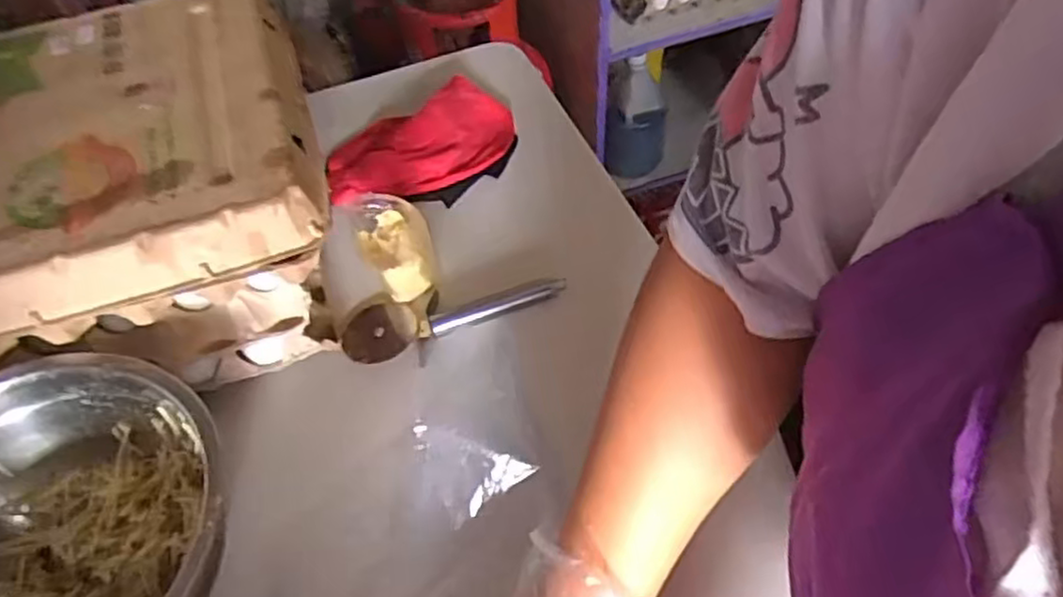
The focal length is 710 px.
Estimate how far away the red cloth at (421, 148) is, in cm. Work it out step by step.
Edge pixels: (333, 204), (507, 106)
Actual size: about 18.9 cm
Size in pixels = sqrt((507 - 333)^2 + (204 - 106)^2) = 200 px
Distance = focal length * actual size / size in pixels = 710 * 18.9 / 200 = 67.1 cm
